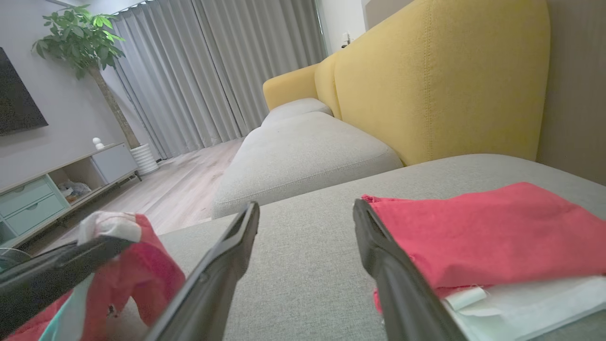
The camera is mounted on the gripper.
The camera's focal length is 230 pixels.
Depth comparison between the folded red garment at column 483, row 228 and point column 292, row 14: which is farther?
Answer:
point column 292, row 14
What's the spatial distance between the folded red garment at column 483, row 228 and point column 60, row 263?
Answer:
0.28 m
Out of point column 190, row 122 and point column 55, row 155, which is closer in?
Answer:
point column 55, row 155
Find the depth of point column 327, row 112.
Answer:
1.76 m
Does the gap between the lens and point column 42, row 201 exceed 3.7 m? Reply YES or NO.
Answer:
NO
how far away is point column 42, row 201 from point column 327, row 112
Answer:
2.31 m
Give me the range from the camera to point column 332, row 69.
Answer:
1.54 m
